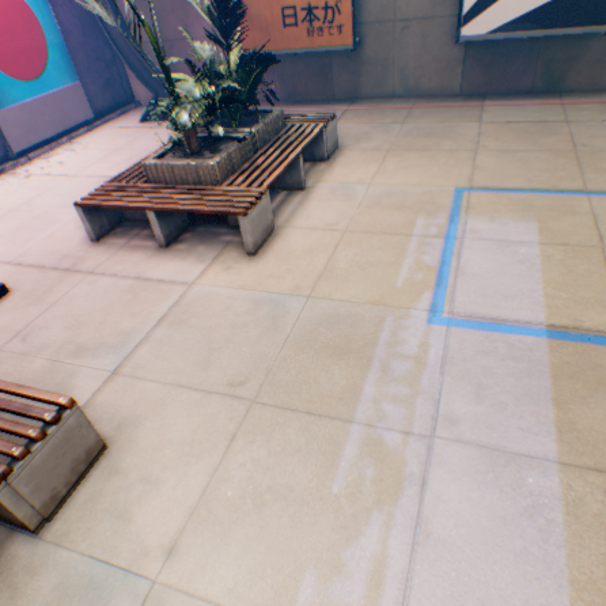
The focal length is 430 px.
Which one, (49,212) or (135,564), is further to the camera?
(49,212)

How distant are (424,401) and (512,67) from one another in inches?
362

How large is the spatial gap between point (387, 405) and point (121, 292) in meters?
3.55

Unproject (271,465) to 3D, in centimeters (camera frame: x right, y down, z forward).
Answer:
(-24, 122, 317)

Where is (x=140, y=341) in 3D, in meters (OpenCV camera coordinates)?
(-1.69, 0.42, 4.52)

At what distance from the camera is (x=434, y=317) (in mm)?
4293

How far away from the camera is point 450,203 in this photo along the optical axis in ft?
20.3

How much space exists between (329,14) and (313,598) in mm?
10448

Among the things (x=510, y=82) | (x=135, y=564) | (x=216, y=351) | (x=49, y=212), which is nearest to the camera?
(x=135, y=564)

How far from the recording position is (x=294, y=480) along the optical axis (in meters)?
3.05

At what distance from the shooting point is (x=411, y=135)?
8.62 m

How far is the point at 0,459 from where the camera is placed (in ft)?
11.5

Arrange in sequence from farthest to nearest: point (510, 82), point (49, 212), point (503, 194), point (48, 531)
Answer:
point (510, 82), point (49, 212), point (503, 194), point (48, 531)

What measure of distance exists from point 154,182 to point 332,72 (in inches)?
261

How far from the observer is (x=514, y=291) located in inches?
176

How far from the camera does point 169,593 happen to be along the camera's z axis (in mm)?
2537

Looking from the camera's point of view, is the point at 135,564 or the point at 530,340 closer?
the point at 135,564

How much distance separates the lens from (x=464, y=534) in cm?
261

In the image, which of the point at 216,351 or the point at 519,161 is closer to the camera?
the point at 216,351

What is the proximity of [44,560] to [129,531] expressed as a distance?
56cm

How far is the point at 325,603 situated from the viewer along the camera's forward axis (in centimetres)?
239

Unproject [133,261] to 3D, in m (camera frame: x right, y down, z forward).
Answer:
(-2.26, -0.53, 5.90)

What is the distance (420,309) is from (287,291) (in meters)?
1.48
